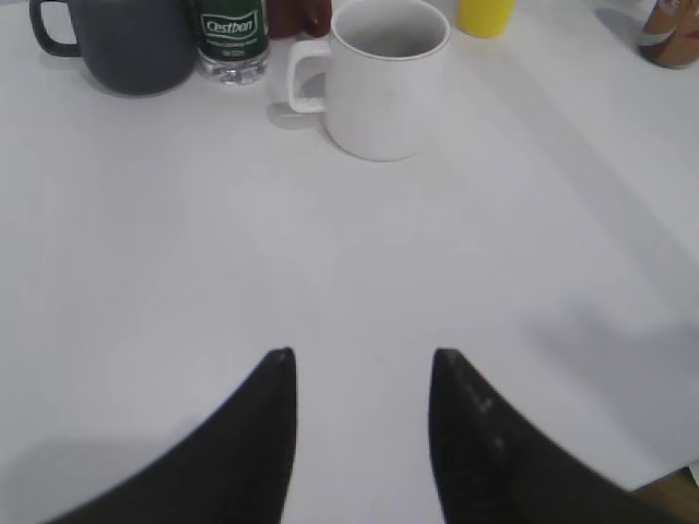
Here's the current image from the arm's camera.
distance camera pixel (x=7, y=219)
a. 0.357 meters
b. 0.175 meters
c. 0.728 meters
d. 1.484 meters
a.
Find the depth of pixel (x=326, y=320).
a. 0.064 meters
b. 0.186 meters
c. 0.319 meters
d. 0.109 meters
c.
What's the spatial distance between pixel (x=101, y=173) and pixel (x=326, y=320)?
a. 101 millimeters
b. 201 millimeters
b.
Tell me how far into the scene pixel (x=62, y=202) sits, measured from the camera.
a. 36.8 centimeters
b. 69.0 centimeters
a.
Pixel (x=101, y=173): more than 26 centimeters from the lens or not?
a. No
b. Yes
b.
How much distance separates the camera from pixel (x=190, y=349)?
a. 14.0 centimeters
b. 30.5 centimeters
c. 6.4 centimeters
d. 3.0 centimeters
b.
